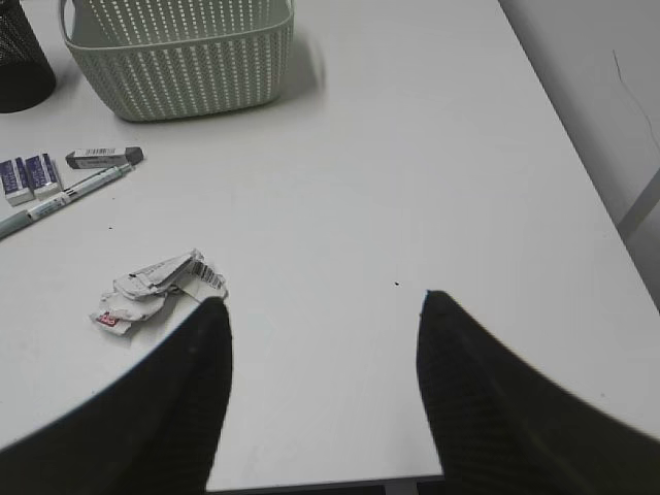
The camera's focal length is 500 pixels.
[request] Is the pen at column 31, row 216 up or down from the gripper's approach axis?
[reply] Go down.
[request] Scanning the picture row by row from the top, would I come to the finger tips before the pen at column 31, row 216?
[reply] No.
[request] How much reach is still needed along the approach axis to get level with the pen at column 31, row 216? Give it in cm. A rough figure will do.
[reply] Looks like 29 centimetres.
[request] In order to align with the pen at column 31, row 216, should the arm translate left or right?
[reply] Left, no doubt.
